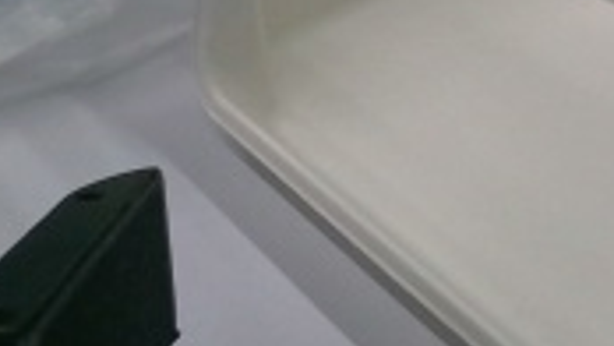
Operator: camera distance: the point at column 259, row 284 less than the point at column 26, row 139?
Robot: yes
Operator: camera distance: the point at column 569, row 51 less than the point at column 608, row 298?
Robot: no
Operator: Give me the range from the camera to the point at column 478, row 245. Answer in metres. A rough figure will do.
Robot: 0.22
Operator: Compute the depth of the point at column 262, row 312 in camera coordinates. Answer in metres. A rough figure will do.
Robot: 0.21
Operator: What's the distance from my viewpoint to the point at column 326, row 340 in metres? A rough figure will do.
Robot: 0.20
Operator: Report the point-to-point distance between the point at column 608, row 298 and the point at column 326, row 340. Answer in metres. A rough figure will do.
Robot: 0.08
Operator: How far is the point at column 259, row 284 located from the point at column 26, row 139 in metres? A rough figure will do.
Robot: 0.09
